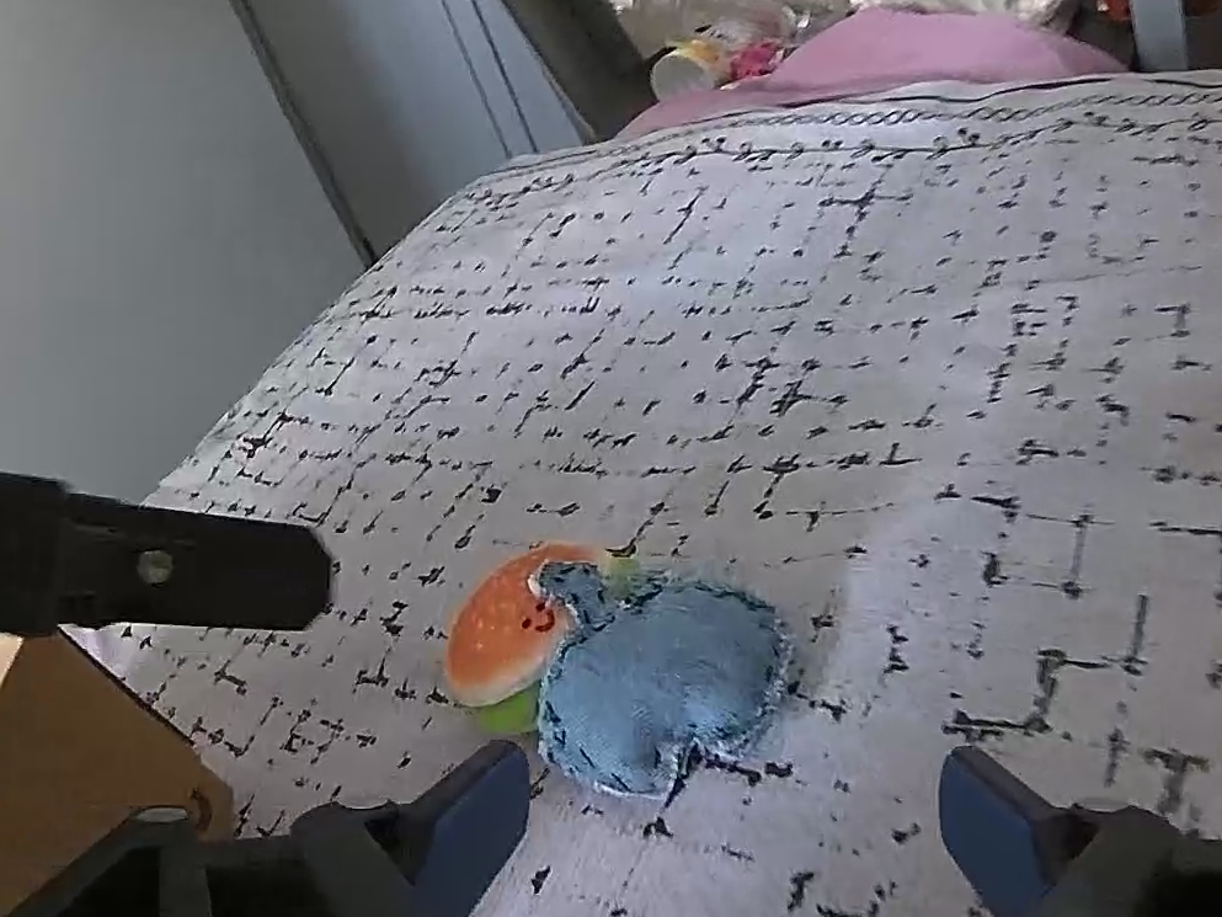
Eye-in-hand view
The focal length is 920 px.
Which way must the cardboard box at <67, 750> move to reach the blue denim soft toy at <668, 672>, left or right?
right
Is the blue denim soft toy at <668, 672> narrower than a width of 130 mm?
yes
